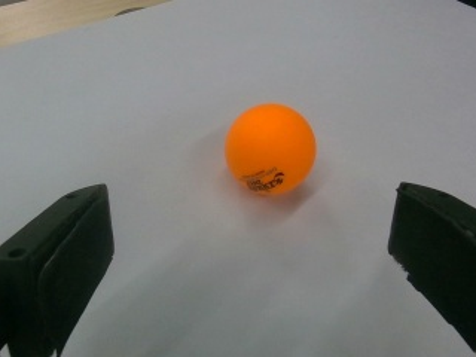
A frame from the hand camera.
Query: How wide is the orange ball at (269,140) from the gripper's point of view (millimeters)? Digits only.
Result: 38
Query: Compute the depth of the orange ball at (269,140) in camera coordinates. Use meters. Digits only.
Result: 0.13
